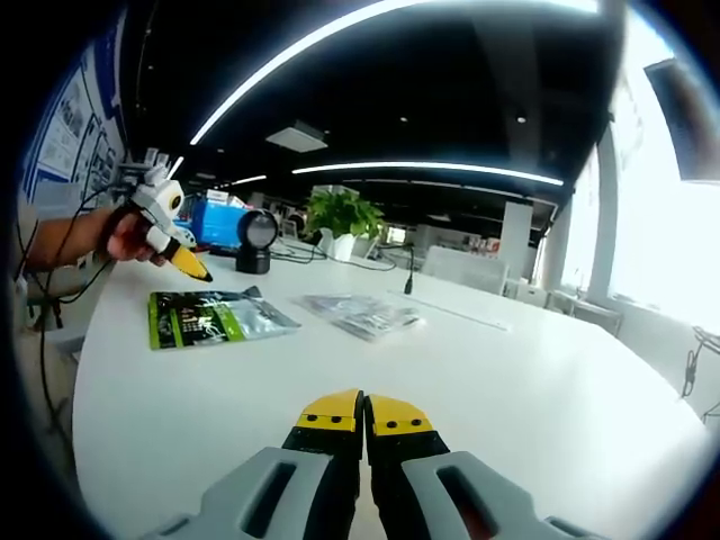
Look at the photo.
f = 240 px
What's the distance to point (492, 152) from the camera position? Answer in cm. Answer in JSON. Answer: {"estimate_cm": 301.6}
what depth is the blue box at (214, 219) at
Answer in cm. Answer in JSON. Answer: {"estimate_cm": 64.3}
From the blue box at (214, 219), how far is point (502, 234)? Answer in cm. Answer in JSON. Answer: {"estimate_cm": 531.7}
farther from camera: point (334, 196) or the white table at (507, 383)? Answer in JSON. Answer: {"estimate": "point (334, 196)"}
